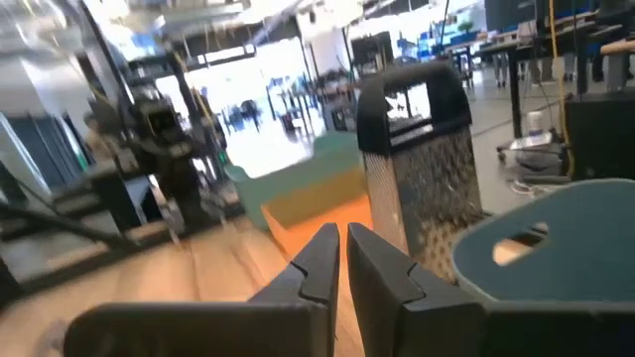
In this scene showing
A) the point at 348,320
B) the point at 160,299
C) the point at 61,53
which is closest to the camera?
the point at 348,320

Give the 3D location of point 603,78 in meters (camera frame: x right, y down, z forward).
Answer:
(2.024, -0.709, 2.230)

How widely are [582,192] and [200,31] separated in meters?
5.324

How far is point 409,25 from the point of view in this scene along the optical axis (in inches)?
184.65

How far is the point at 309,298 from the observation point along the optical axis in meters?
0.059

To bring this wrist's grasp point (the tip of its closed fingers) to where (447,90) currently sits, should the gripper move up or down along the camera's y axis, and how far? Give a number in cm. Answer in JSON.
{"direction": "up", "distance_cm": 10.9}

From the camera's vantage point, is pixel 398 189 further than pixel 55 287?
No

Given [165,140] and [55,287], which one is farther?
[55,287]

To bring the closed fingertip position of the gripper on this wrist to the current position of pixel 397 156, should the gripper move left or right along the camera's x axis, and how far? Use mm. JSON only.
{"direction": "right", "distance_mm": 67}

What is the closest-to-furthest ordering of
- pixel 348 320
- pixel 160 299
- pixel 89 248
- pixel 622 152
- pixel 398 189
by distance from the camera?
pixel 398 189 < pixel 348 320 < pixel 160 299 < pixel 89 248 < pixel 622 152

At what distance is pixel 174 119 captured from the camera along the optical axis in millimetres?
565

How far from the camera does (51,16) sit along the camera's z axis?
3.739 m

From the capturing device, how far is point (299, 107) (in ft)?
17.581

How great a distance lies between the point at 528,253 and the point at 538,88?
4.115 m

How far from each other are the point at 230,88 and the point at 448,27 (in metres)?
3.390

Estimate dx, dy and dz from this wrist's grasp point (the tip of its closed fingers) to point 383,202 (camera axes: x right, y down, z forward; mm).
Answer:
(61, 5, 225)

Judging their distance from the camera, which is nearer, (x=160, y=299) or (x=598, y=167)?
(x=160, y=299)

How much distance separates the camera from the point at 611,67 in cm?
204.6

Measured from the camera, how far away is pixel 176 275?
21.77 inches

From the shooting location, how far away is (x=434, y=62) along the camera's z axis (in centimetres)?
32.1

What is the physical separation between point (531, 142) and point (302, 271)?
3.150m

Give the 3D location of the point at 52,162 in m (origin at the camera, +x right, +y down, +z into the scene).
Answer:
(-3.371, -0.232, 4.092)

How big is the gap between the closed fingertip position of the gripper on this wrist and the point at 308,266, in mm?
39

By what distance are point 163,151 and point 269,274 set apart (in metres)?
0.265

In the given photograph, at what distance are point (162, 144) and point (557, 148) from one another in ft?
9.219

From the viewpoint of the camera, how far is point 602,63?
211.7 cm

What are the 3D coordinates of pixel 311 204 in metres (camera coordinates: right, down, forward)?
(-0.007, 0.048, 0.626)
